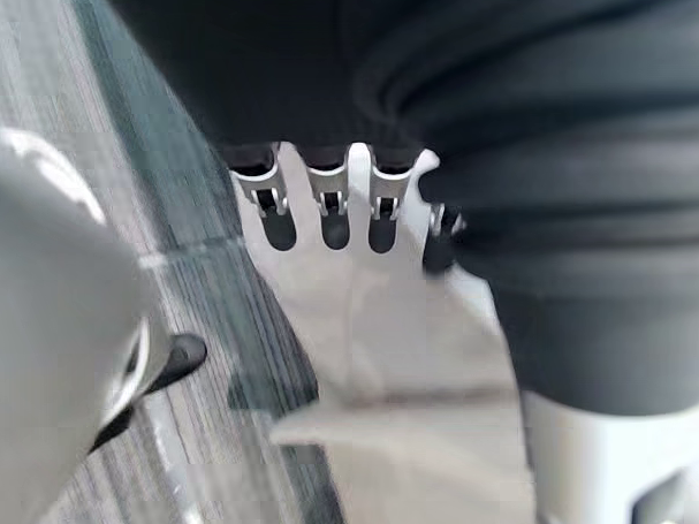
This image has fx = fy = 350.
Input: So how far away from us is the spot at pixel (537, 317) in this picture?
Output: 2.6 in.
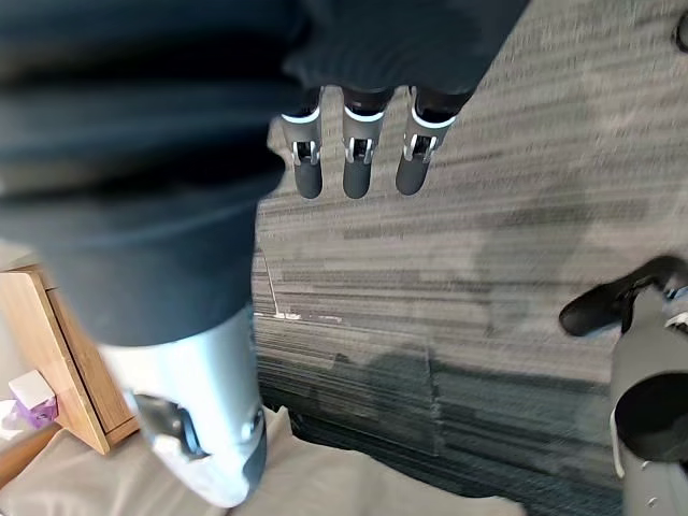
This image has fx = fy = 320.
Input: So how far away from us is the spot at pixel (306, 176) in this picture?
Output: 6.5 in.
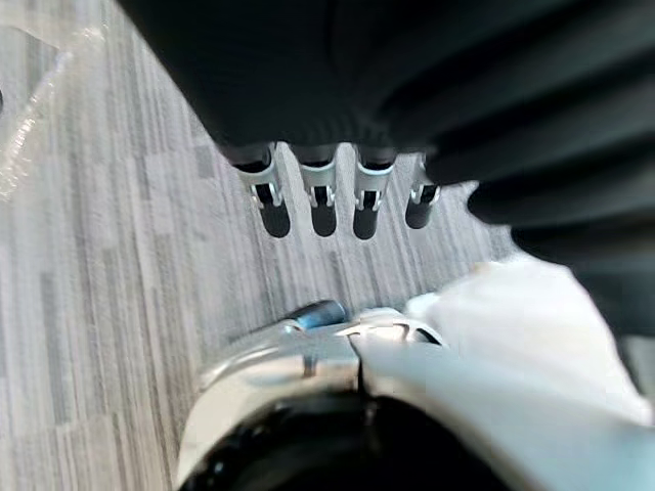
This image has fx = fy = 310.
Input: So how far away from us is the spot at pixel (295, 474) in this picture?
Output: 5.2 in.
